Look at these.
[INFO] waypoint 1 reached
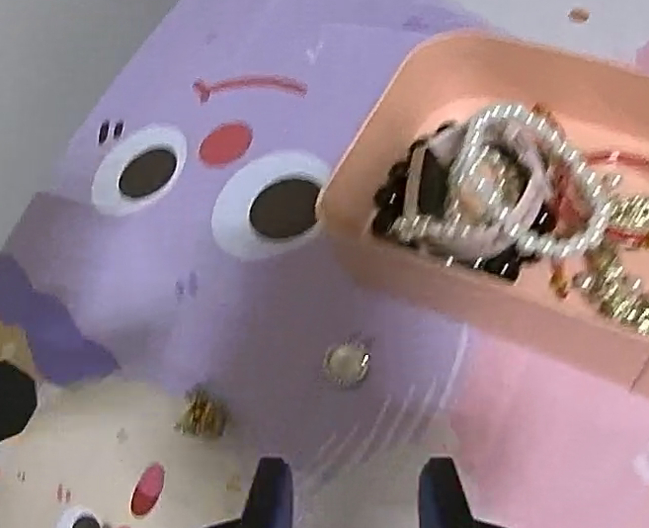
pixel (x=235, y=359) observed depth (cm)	27
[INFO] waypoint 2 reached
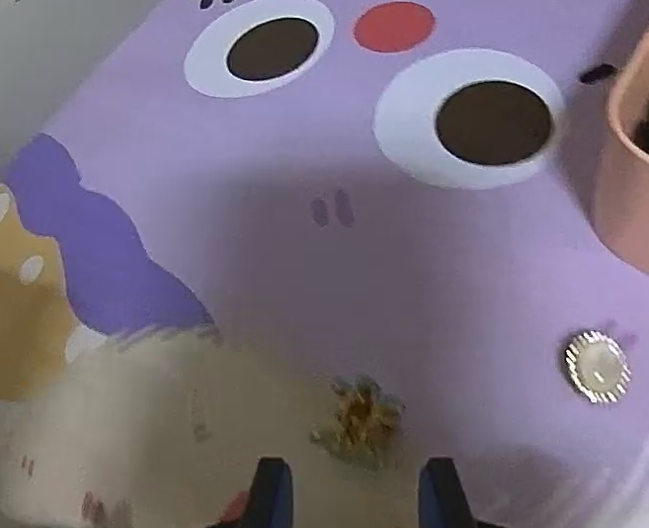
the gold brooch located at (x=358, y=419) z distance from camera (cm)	15
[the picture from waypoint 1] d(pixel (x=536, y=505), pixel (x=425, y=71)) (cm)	20
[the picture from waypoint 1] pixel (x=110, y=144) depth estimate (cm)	37
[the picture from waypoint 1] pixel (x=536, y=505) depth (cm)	20
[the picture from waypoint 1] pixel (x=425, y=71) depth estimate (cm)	28
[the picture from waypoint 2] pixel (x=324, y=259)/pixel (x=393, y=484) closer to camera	pixel (x=393, y=484)
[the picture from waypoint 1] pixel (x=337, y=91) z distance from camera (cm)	34
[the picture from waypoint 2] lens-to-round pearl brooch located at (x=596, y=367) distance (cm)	15
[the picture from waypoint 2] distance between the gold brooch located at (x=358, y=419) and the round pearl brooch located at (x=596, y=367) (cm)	6
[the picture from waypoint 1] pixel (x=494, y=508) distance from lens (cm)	20
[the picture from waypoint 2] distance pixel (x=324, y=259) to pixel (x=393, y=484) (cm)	7
